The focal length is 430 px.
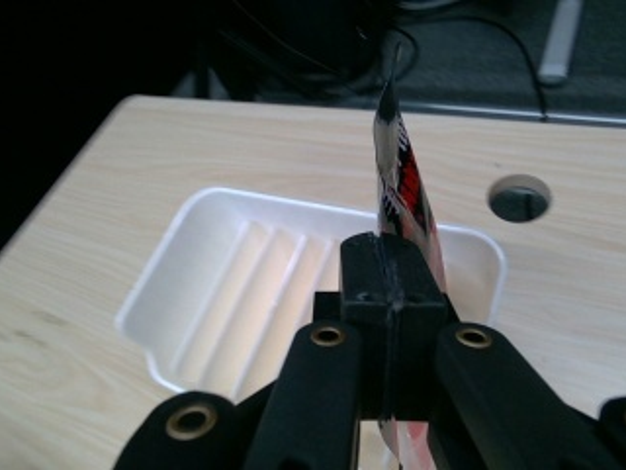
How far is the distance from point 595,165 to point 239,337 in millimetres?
312

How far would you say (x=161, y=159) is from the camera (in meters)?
0.53

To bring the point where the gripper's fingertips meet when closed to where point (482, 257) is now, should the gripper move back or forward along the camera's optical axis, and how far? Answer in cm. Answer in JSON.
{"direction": "forward", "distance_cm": 13.3}

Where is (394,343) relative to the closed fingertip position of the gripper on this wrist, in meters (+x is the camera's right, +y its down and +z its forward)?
(0.001, 0.013, -0.035)

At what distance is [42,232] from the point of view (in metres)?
0.53

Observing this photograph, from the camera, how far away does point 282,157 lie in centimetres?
46.0

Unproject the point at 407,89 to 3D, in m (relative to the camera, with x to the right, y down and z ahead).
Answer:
(0.300, -0.459, 1.325)

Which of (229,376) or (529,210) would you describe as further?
(529,210)

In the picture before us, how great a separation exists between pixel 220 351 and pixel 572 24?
1.40m

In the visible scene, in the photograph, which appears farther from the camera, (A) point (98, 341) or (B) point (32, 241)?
(B) point (32, 241)

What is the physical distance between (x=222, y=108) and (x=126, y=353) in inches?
12.21

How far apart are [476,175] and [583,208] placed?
88mm

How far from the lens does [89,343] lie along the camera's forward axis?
1.365 feet

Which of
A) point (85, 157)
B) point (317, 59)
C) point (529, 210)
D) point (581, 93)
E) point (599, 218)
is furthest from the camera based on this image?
point (317, 59)

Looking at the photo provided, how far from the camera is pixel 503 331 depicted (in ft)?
0.97

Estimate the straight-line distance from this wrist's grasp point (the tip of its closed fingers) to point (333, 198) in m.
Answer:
0.30

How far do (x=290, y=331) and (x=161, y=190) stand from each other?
28.8cm

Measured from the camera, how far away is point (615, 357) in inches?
10.38

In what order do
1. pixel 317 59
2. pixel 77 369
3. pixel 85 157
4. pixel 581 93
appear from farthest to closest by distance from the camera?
pixel 317 59, pixel 581 93, pixel 85 157, pixel 77 369

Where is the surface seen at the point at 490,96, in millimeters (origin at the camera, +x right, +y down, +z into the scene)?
(511, -398, 1199)

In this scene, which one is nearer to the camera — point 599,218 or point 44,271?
point 599,218

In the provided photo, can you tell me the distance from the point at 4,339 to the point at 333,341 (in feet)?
1.68

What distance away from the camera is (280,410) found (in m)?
0.06

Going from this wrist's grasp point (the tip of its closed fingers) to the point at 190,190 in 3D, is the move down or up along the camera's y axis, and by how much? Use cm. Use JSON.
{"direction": "up", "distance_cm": 5.6}

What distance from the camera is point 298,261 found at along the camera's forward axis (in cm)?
31.1

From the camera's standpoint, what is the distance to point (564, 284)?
0.30 meters

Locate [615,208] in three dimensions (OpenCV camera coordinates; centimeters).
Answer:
(23.1, -2.0, 31.2)
